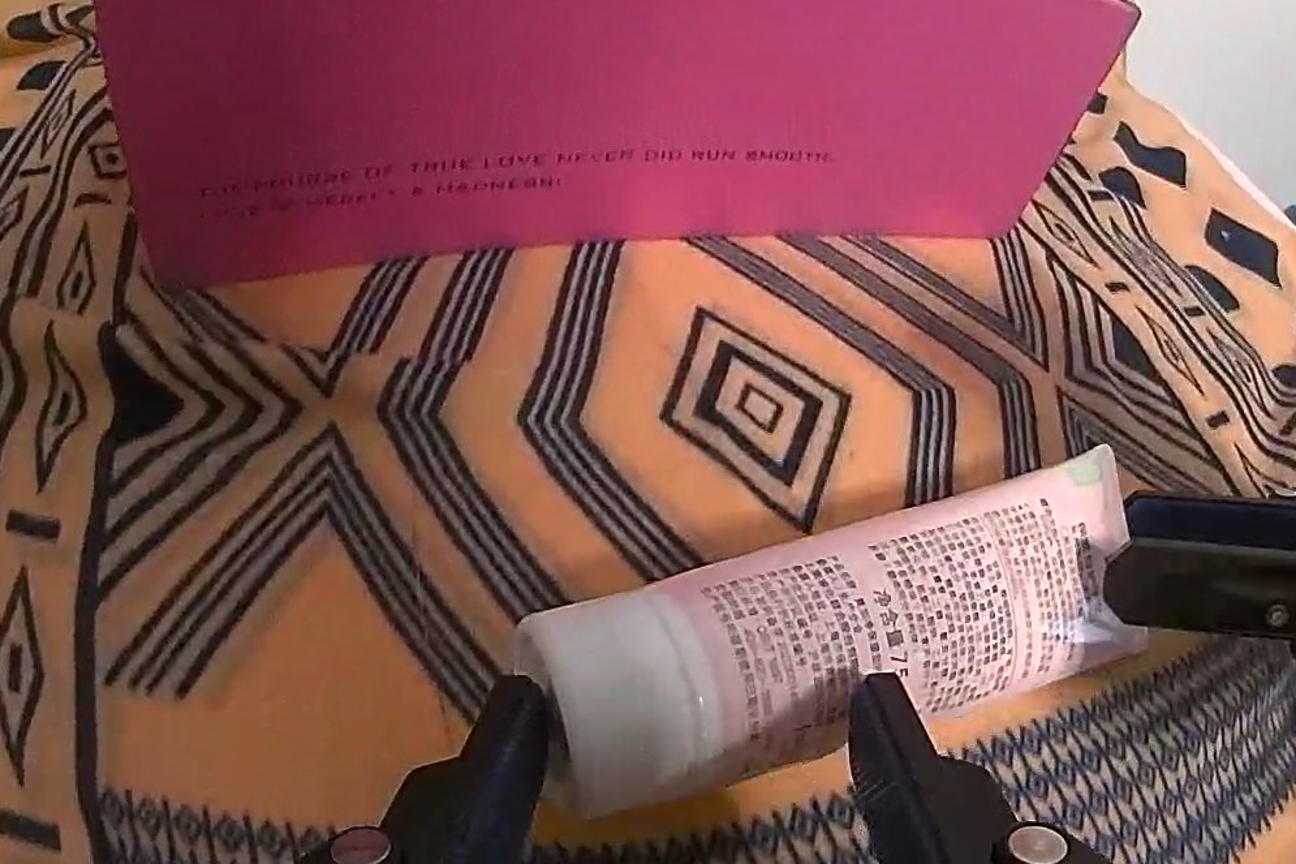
[request] Give me the width of the white cap, please. Give it in inches. Format: JSON
[reply] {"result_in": 0.8}
[request] If you stretched a string from the white cap near (x=629, y=703) straight to the white tube near (x=723, y=674), how long would it be? Give it in inches. Format: JSON
[reply] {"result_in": 0.6}
[request] What's the camera's distance to the white tube? Give it in inches. Format: JSON
[reply] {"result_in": 4.5}
[request] Before I go further, how long is the white cap? Give it in inches. Format: JSON
[reply] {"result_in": 1.2}
